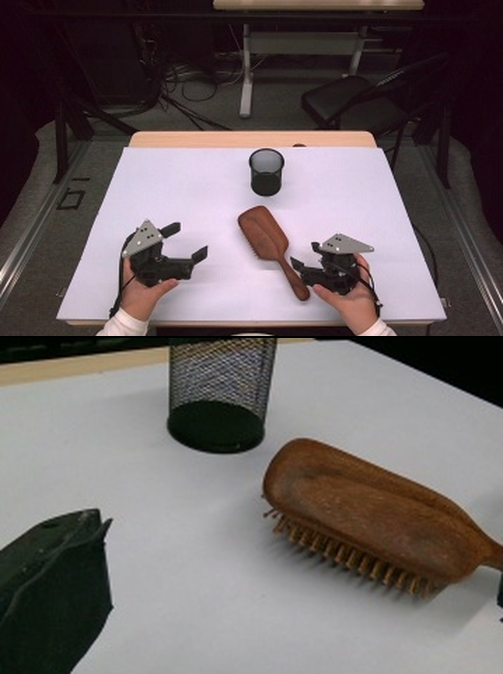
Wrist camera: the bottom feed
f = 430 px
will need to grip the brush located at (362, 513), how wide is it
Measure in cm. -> 6.8 cm
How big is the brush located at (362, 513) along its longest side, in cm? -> 13.0 cm
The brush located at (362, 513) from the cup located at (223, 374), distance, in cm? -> 14.8 cm
